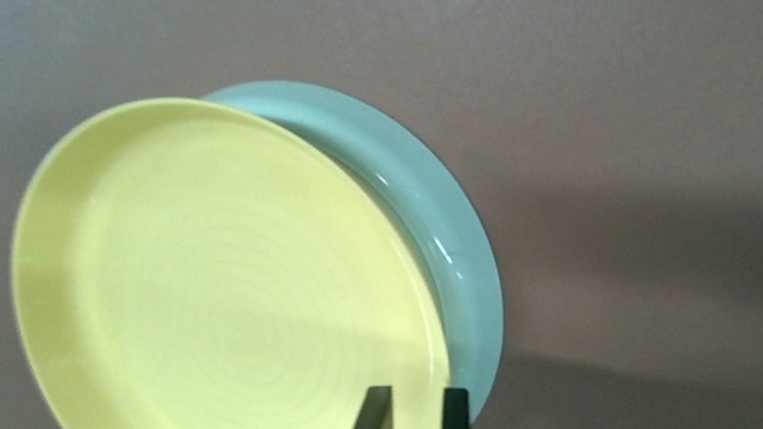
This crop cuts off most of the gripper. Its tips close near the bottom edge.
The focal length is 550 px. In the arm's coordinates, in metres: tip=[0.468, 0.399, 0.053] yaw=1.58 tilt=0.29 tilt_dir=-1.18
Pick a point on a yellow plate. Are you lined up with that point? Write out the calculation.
Yellow plate: pixel (217, 291)
Spot straight below the gripper: (461, 352)
Offset right in the image ≈ -0.106 m
Offset up in the image ≈ 0.016 m
Image right, in the arm's axes = (cos(yaw), sin(yaw)) = (cos(1.58), sin(1.58)) = (-0.009, 1.000)
Image up, in the arm's axes = (-sin(yaw), cos(yaw)) = (-1.000, -0.009)
Move = offset right · image right + offset up · image up = -0.106 · (-0.009, 1.000) + 0.016 · (-1.000, -0.009) = (-0.015, -0.106) m
New position = tip + move = (0.468, 0.399) + (-0.015, -0.106) = (0.453, 0.293) m
Length of the move = √((-0.015)² + (-0.106)²) = 0.107 m
Lined up (within 0.02 m)? 0.107 ≥ 0.02, so no
